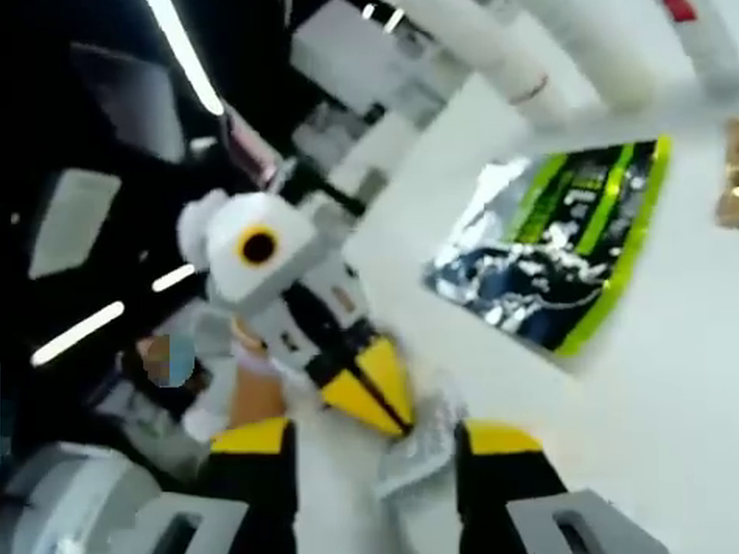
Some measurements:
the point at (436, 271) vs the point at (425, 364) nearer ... the point at (425, 364)
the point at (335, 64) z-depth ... 146 inches
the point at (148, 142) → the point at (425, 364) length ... 48 inches
